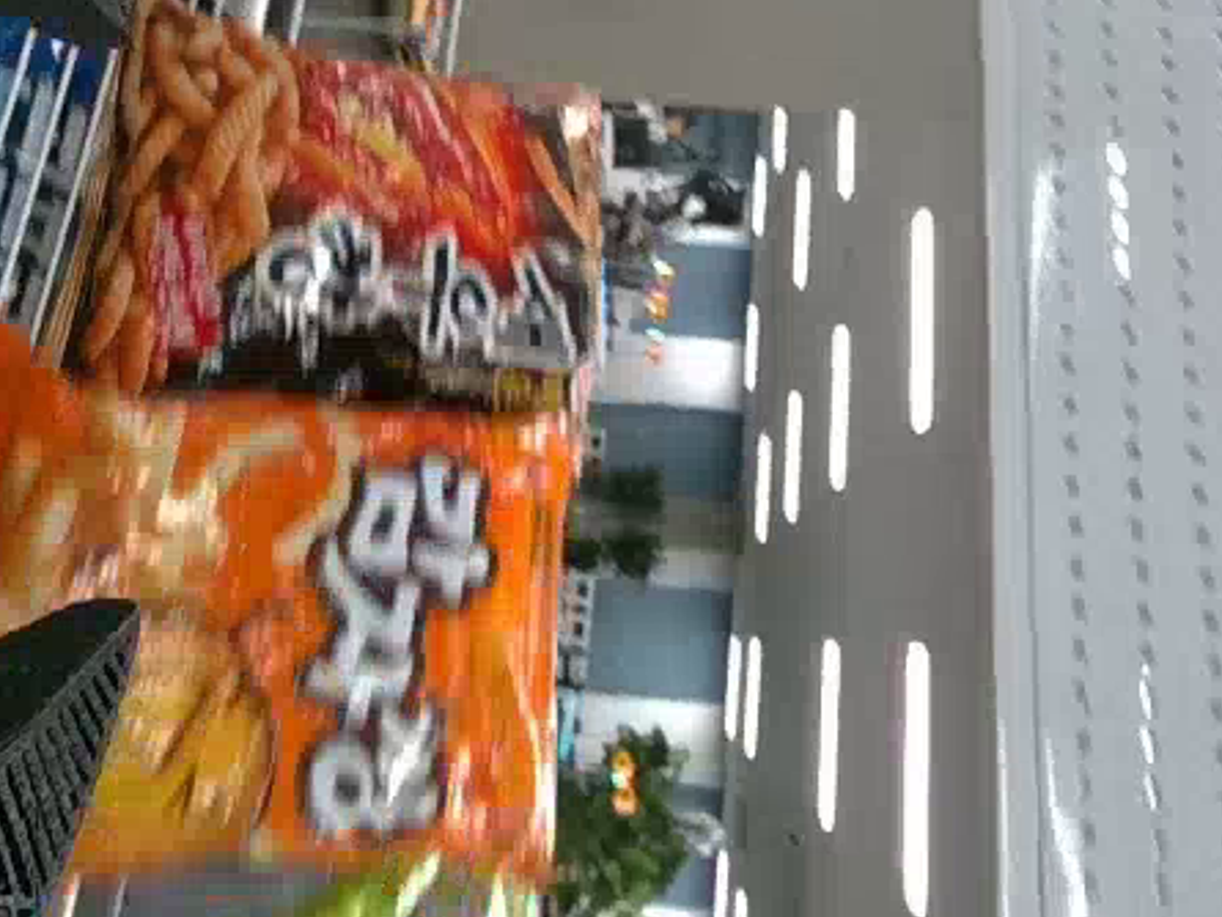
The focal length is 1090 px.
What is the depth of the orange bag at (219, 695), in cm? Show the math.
Actual size ≈ 13.5 cm
Edges: (187, 857), (279, 399)
Size in pixels = √((279 - 187)² + (857 - 399)²) = 467 px
Distance = focal length · actual size / size in pixels = 1090 · 13.5 / 467 = 31.5 cm
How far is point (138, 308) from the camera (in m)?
0.365
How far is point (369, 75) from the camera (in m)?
0.411
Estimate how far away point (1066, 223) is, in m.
0.457
